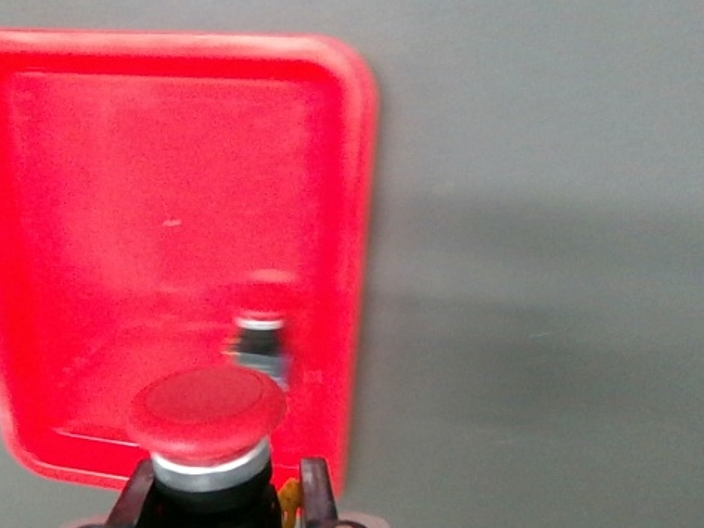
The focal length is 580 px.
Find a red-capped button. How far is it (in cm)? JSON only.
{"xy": [203, 417], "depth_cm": 13.7}
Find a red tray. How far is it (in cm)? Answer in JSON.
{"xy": [151, 179], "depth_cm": 38.4}
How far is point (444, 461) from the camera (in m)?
0.425
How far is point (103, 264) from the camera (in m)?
0.416
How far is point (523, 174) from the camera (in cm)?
34.0
